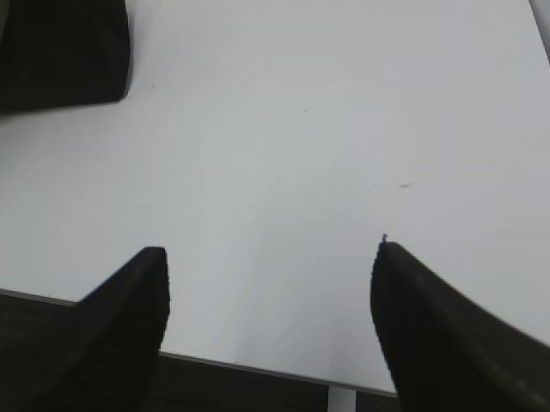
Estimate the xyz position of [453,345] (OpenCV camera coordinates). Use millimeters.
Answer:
(31, 27, 74)

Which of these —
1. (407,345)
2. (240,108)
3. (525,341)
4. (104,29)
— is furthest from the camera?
(240,108)

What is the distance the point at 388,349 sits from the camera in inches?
4.29

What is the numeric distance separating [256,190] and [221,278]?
0.09 m

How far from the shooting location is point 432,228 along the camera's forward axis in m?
0.39

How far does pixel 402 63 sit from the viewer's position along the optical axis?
0.50 m

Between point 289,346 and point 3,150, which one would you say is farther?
point 3,150

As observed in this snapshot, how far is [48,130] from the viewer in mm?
422

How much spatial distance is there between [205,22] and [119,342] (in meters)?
0.50

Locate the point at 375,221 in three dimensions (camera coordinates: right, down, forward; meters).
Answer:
(0.090, 0.028, 0.386)

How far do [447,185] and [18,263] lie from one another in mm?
388

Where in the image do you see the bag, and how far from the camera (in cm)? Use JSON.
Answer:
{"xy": [60, 51], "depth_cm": 38.7}

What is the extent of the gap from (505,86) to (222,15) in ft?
1.15

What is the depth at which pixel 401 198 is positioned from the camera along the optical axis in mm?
401

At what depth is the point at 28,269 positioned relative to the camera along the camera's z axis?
0.35 m

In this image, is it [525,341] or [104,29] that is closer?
[525,341]

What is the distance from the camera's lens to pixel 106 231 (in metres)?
0.37

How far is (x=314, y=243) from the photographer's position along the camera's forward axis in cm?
37.1
